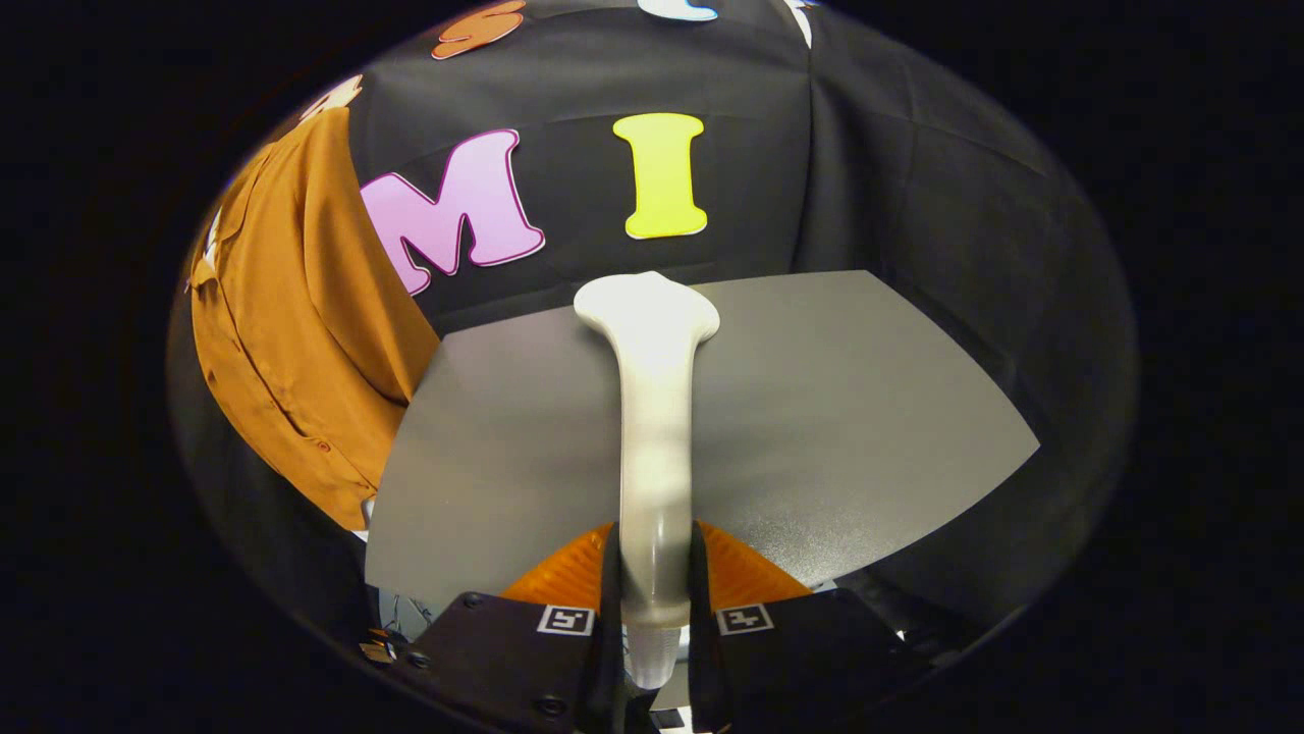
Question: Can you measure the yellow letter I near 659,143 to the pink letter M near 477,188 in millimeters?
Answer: About 347 millimetres.

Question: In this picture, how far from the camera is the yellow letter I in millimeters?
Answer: About 465 millimetres.

